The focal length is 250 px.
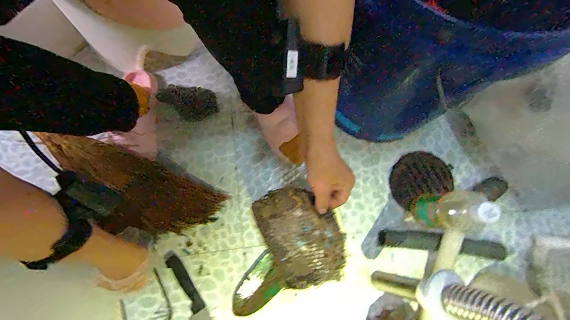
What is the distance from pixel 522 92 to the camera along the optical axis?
42.3 cm

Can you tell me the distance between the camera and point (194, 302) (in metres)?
0.486

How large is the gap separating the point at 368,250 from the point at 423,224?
118mm

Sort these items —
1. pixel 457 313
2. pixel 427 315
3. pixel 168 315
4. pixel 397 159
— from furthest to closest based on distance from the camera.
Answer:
pixel 397 159, pixel 168 315, pixel 427 315, pixel 457 313

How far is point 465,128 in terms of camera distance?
1.758 feet

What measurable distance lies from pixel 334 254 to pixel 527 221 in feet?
1.443

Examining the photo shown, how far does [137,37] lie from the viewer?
1.718 ft

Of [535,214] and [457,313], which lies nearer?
[457,313]

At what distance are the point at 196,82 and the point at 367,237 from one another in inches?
20.12

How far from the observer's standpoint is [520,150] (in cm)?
46.6

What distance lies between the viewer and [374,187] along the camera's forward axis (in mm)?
546

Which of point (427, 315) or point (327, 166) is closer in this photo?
point (327, 166)

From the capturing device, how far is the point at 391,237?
50.6 centimetres

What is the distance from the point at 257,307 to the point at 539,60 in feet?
1.821

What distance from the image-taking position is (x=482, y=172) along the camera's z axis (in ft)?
1.743

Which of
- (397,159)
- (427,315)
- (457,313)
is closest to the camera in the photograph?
(457,313)

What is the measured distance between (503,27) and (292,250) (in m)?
0.407

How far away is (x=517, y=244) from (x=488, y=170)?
15.4 cm

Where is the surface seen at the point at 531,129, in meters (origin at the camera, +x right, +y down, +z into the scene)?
(0.421, -0.052, 0.431)

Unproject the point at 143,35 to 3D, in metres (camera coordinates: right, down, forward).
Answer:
(-0.294, -0.259, 0.526)

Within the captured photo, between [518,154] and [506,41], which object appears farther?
[518,154]

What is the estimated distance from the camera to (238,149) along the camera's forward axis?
1.853ft

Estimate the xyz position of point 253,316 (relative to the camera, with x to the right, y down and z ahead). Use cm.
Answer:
(-5.9, 29.8, 47.9)
